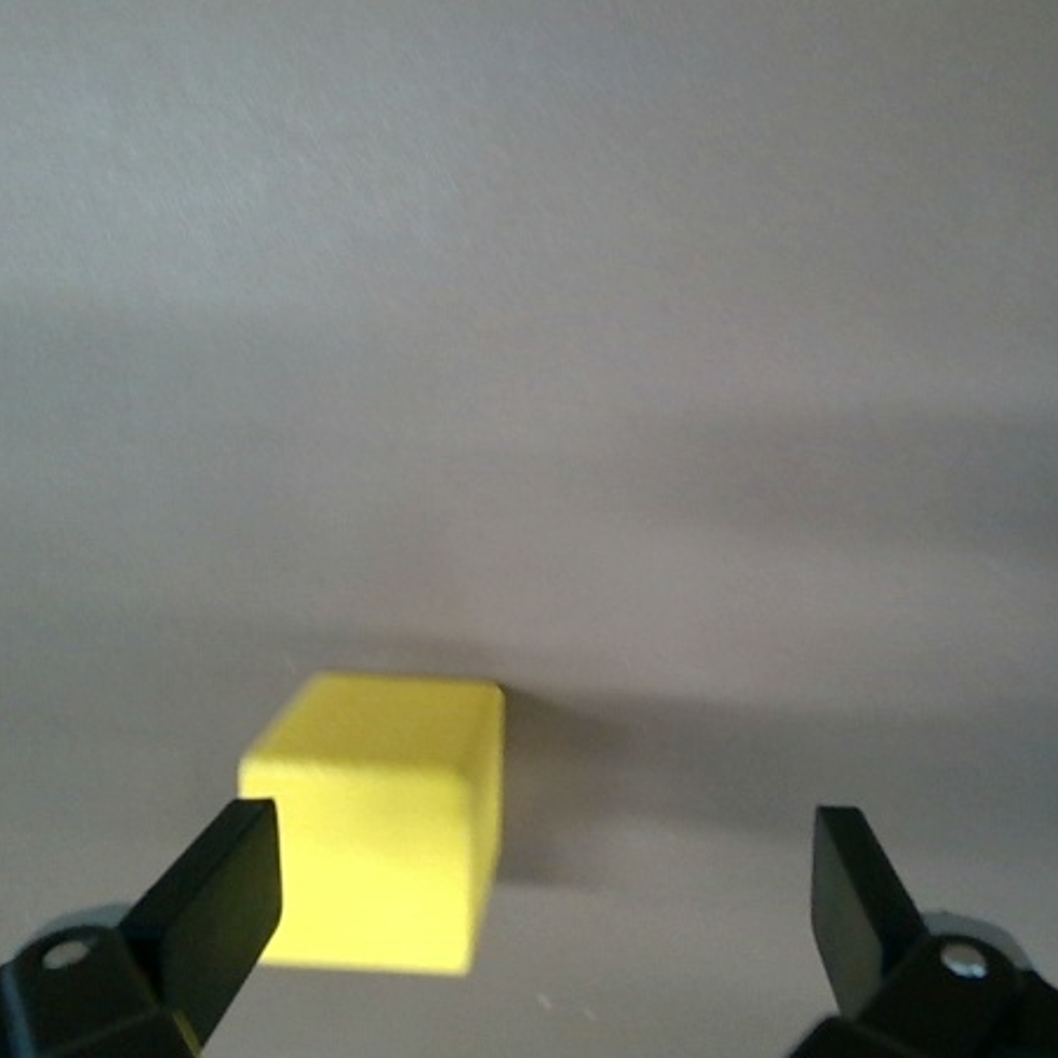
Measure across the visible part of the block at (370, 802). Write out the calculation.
Real span ≈ 6.8 cm
Edges: (364, 968), (375, 674)
Apparent span = √((375 - 364)² + (968 - 674)²) = 294 px
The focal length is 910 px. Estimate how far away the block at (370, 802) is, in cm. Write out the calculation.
Distance from the camera = focal length · real span / apparent span = 910 · 6.8 / 294 = 21.0 cm
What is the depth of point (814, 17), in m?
0.203
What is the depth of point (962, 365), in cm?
21.6
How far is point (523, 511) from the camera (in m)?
0.228
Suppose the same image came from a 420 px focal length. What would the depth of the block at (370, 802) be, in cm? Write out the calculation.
Distance from the camera = focal length · real span / apparent span = 420 · 6.8 / 294 = 9.7 cm
